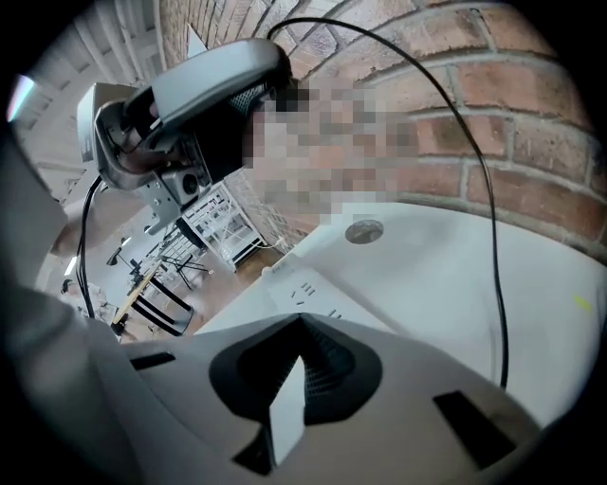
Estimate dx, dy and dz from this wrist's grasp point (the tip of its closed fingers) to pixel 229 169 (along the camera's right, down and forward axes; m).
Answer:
(-0.060, -0.119, 0.010)

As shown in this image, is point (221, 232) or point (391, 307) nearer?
point (391, 307)

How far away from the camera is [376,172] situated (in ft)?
0.723

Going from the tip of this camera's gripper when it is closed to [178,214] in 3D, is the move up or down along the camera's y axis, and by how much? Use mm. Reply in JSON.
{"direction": "up", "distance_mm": 73}

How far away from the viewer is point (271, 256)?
1.641 metres

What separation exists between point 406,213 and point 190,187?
272 mm

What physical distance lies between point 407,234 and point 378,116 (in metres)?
0.172

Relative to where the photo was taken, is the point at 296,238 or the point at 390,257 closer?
the point at 390,257

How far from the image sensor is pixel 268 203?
77.5 cm

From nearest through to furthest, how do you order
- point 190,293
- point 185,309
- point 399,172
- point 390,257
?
point 390,257 < point 399,172 < point 185,309 < point 190,293

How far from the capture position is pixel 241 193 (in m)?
1.167

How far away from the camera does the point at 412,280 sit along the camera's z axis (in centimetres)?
11.9

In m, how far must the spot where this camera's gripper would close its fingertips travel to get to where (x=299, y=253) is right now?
0.134

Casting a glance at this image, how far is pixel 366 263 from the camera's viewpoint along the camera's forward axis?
162 mm

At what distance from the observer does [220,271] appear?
6.252ft

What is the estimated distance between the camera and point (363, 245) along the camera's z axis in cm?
18.6

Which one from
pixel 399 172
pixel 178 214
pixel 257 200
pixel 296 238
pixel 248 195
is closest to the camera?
pixel 178 214

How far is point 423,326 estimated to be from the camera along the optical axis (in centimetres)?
8.5

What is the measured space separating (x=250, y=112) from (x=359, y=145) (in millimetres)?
194

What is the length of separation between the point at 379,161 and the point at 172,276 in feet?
13.644

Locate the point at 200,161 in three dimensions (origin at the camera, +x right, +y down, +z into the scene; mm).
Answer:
(-89, -68, 100)

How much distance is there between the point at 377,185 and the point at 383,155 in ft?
0.189

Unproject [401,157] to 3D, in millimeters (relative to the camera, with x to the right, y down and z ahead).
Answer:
(149, -122, 169)

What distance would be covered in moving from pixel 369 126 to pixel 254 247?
1902 mm

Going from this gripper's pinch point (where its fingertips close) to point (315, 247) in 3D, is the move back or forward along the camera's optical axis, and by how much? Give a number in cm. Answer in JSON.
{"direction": "forward", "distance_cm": 12.2}

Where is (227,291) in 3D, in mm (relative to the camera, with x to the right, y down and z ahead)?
(-856, 597, 1461)

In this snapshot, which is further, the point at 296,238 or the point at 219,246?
the point at 219,246
